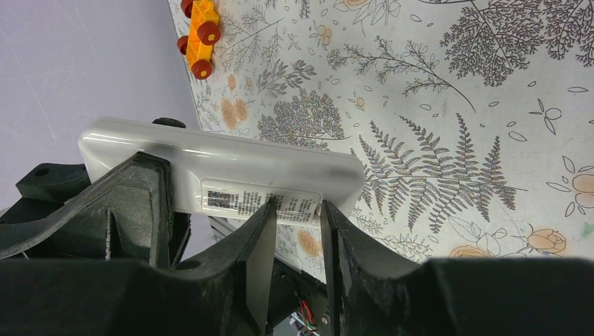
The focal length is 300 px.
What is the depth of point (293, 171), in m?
0.14
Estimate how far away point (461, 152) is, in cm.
20.7
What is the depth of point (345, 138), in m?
0.29
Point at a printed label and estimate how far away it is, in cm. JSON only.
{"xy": [234, 199], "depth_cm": 14.5}
